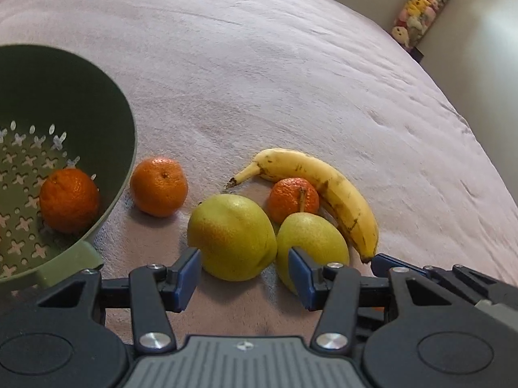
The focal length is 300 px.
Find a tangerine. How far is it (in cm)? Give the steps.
Position in the image: (158, 180)
Edges: (159, 157), (159, 217)
Apparent size = 217 − 157 = 60 px
Real size ≈ 4.6 cm
Distance = focal length × real size ÷ apparent size = 300 × 4.6 ÷ 60 = 23.0 cm
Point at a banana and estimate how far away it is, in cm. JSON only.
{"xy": [344, 202], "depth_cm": 27.2}
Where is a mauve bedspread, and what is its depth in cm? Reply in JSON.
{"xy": [227, 59], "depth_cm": 43.9}
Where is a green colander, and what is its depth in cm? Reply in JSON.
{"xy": [5, 115], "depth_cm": 20.3}
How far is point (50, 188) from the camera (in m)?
0.173
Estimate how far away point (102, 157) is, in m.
0.210
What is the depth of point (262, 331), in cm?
20.5
